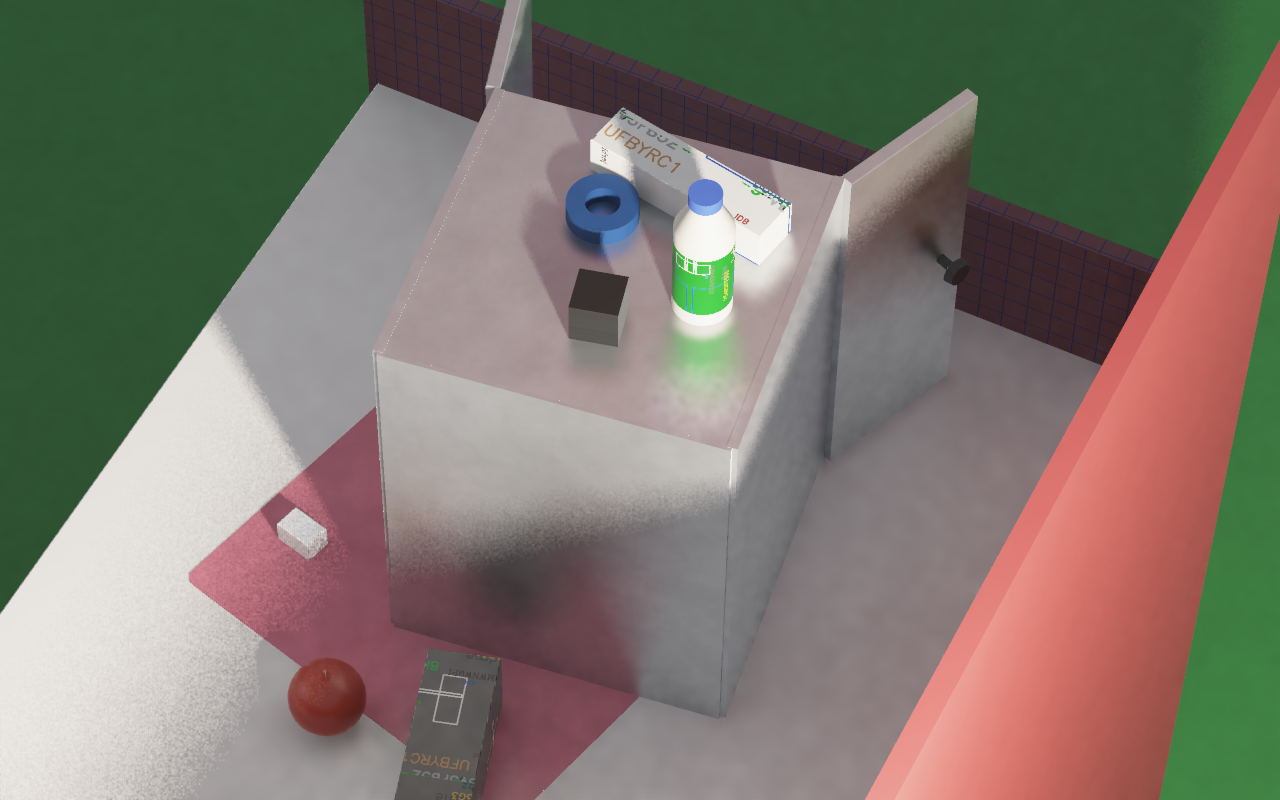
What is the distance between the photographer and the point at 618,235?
3748 mm

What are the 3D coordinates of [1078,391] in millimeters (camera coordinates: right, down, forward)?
(434, -8, 4193)

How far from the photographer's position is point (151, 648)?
13.124 feet

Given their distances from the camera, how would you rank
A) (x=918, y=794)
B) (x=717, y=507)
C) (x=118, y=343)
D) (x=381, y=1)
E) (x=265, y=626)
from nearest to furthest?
(x=918, y=794) → (x=717, y=507) → (x=265, y=626) → (x=381, y=1) → (x=118, y=343)

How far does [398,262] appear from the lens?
14.051 feet

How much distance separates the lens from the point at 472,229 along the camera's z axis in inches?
148.11

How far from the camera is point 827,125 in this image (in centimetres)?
551.4

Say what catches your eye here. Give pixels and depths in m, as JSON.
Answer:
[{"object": "bottle", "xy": [703, 256], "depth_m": 3.622}, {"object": "box", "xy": [681, 166], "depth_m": 3.755}]

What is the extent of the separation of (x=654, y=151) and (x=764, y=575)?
1.461 ft

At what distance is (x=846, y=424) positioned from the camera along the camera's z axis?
4.107 m

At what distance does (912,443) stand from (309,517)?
1.952ft

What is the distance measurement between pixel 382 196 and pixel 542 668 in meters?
0.601

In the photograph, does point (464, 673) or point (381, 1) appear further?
point (381, 1)

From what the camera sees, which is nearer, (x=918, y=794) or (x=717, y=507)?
(x=918, y=794)

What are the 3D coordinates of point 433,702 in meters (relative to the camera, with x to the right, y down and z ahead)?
(-0.189, 0.277, 3.878)

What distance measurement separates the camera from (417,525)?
386.7 centimetres

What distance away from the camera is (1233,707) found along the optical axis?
16.342 feet

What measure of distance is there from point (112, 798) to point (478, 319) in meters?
0.591
